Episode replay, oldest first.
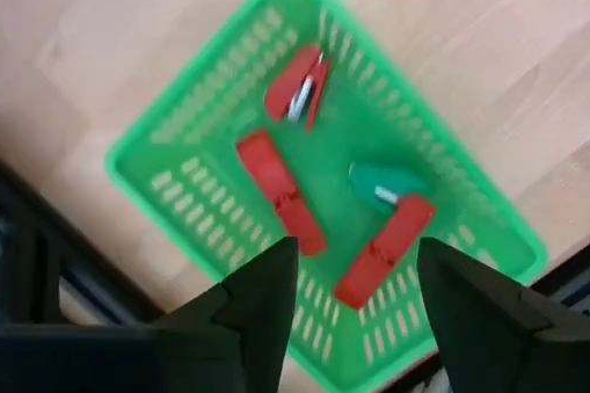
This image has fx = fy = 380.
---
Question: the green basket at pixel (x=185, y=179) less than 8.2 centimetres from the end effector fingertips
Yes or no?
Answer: no

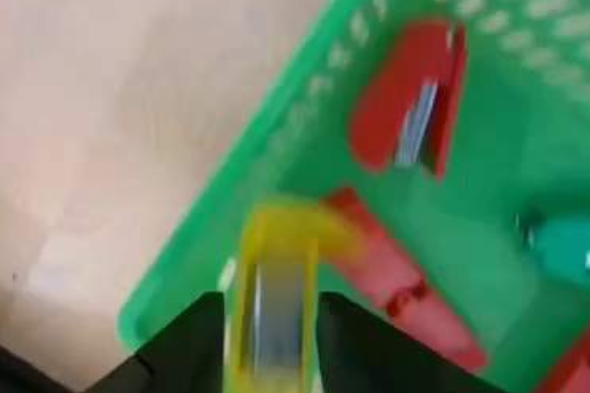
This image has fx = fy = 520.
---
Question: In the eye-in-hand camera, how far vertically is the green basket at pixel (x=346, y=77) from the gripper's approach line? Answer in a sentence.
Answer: You need 4.5 centimetres up.

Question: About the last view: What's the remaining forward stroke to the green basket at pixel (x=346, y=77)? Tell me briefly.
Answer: About 5.2 centimetres along the axis.

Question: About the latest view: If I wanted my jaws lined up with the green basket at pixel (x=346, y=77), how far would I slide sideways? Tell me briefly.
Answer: Roughly 2.5 centimetres to the right.

